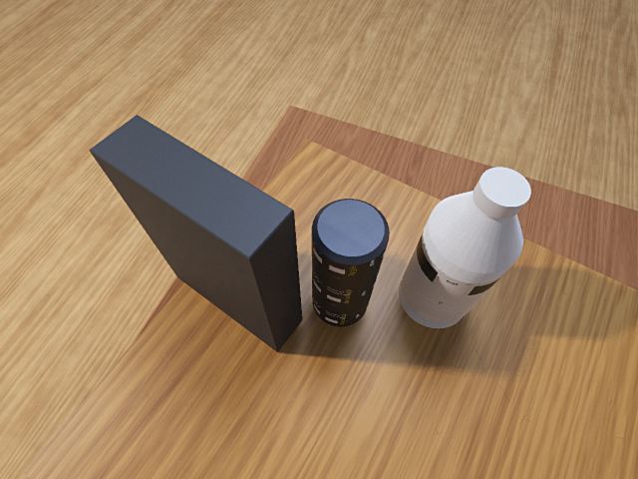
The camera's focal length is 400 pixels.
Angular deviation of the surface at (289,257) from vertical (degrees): 0
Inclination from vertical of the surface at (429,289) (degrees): 0
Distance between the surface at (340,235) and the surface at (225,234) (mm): 84
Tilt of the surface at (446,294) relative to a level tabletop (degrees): 90
